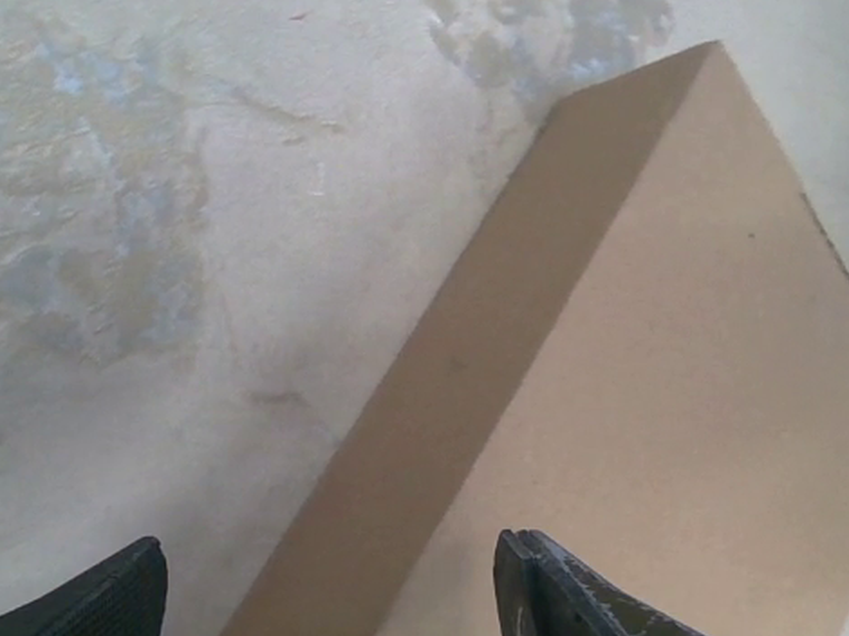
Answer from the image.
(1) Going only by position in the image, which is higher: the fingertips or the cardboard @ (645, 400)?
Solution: the cardboard @ (645, 400)
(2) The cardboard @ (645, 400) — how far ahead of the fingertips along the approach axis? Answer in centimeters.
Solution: 6.4
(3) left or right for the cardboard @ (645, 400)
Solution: right
